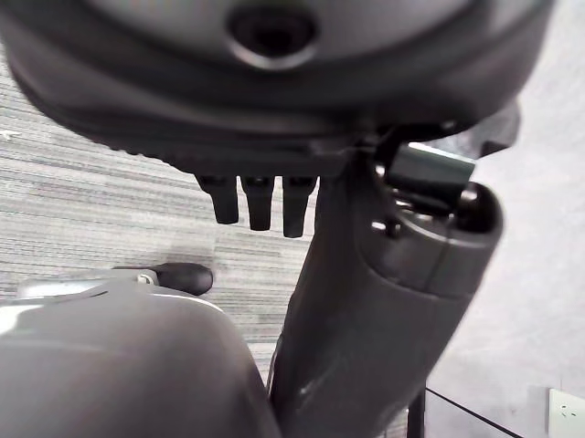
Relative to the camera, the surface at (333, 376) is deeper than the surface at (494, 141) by 3 centimetres.
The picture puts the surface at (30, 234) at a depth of 51 centimetres.
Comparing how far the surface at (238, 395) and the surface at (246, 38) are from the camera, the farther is the surface at (238, 395).
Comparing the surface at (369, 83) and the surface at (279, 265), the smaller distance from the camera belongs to the surface at (369, 83).
